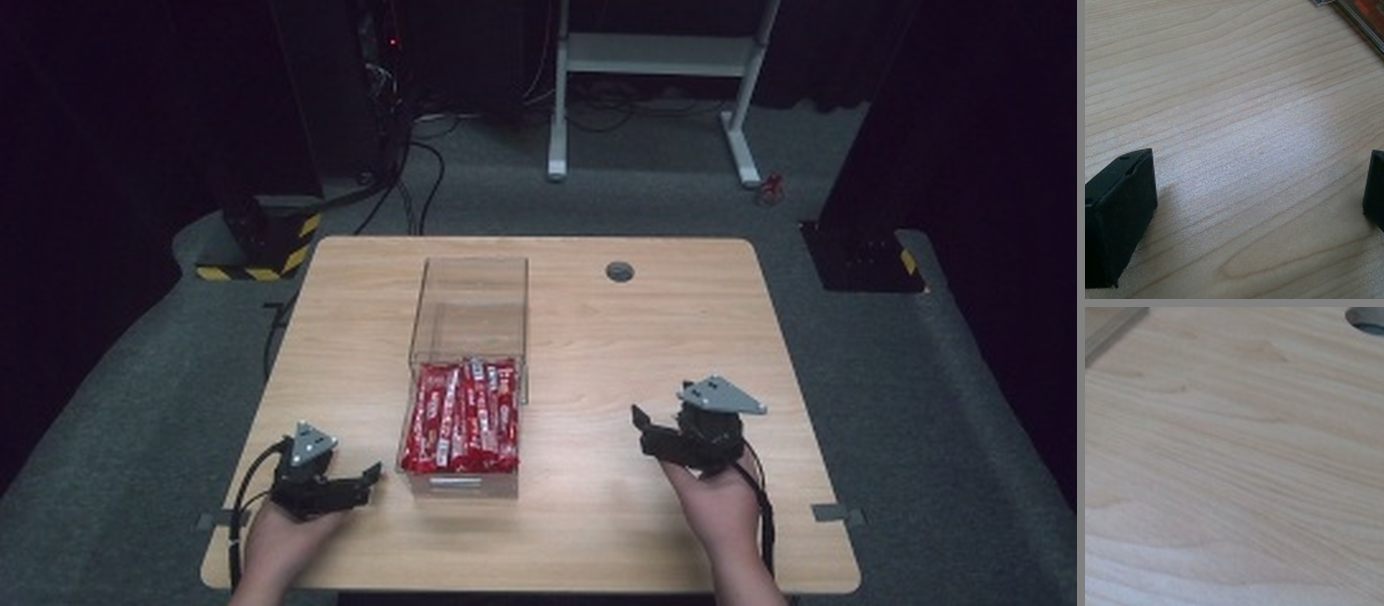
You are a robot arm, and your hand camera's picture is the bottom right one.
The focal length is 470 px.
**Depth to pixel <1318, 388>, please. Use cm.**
31.7 centimetres

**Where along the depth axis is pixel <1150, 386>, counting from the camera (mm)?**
305 millimetres

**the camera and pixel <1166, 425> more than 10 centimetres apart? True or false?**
true

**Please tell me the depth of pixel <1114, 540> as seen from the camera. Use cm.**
21.9 centimetres

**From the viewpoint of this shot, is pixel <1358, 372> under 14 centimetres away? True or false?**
false

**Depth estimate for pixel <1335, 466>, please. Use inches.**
10.5 inches

